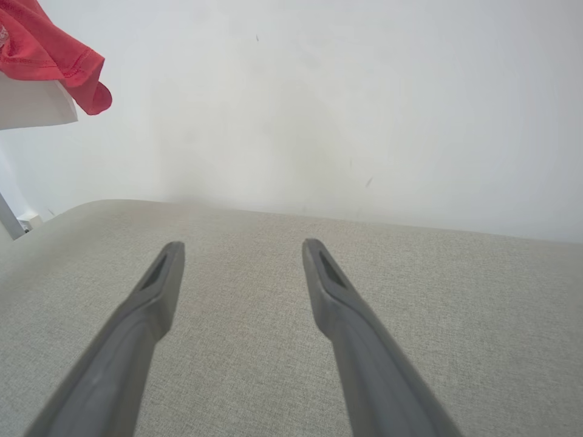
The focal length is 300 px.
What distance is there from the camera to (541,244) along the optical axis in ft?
1.19

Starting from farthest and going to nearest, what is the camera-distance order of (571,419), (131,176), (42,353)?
1. (131,176)
2. (42,353)
3. (571,419)

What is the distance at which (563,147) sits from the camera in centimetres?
44.8

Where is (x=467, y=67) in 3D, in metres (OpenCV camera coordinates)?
(0.241, -0.207, 0.440)

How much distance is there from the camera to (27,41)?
239mm

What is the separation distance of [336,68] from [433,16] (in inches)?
5.53

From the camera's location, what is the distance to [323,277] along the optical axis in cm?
8.9

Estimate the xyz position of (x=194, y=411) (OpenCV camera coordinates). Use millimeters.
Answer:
(-71, 143, 199)

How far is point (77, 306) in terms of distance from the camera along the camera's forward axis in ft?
0.97

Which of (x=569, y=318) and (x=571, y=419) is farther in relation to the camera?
(x=569, y=318)

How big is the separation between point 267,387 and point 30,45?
0.36 m

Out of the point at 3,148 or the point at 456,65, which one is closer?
the point at 456,65

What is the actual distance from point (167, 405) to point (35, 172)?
1021 millimetres

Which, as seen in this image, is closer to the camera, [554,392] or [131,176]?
[554,392]

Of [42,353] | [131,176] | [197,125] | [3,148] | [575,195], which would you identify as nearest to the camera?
[42,353]

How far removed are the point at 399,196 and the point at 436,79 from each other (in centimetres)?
18.8

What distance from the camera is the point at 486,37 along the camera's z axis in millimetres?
420

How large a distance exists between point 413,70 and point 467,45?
2.76 inches

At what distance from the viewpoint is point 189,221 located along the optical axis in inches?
17.97

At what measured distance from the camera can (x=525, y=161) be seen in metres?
0.47

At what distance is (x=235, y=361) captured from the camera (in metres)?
0.23

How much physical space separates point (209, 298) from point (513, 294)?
28.9 centimetres

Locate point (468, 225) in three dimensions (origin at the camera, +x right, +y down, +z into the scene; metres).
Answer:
(0.301, 0.012, 0.536)
